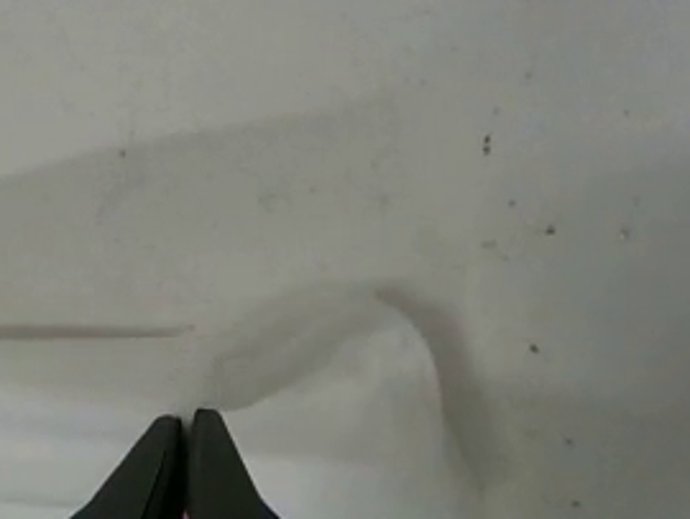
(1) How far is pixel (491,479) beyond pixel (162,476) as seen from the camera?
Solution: Around 92 millimetres, I think.
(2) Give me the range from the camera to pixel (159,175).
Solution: About 249 millimetres.
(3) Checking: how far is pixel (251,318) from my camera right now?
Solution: About 238 millimetres.
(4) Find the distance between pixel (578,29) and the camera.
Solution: Pixel (578,29) sits about 185 millimetres away.
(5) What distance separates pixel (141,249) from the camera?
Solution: About 257 millimetres from the camera.
